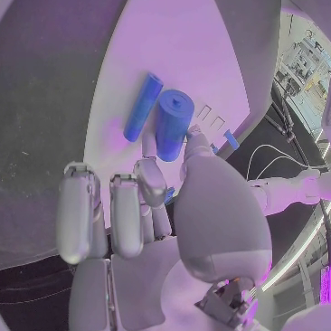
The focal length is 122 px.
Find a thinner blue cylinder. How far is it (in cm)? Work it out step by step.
Location: (141, 107)
Edges: (127, 139), (156, 77)
Span in pixels = √((156 − 127)² + (139 − 77)²) = 68 px
True span ≈ 4.9 cm
Depth = focal length × true span ÷ span in pixels = 122 × 4.9 ÷ 68 = 8.8 cm
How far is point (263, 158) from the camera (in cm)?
68.1
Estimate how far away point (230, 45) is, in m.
0.104
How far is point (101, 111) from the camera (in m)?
0.083
